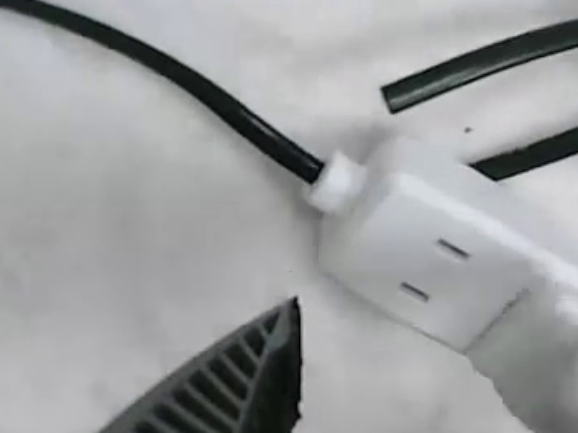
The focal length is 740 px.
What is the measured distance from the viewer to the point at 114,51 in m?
0.129

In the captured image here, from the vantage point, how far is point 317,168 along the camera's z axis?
0.137 metres

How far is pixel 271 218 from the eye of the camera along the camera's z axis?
0.490ft

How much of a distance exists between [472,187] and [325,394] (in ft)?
0.214

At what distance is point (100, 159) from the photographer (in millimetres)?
141

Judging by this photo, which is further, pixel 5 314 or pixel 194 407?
pixel 5 314

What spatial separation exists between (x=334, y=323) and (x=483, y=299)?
0.122ft

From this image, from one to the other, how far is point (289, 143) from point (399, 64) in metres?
0.024

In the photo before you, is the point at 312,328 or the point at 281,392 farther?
the point at 312,328

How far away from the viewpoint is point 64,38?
12.9 centimetres

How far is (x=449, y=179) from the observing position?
0.437 ft

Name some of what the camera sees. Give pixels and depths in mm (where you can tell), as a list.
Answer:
- black cable (71,22)
- white outlet socket (431,248): 135 mm

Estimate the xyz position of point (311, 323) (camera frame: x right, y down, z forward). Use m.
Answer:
(0.005, 0.024, 0.164)

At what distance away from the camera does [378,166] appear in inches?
5.25

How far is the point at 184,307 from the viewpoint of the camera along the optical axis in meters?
0.160

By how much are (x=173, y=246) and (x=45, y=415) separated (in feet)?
0.201

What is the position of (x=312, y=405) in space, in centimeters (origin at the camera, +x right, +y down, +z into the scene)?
(0.6, 4.4, 17.5)
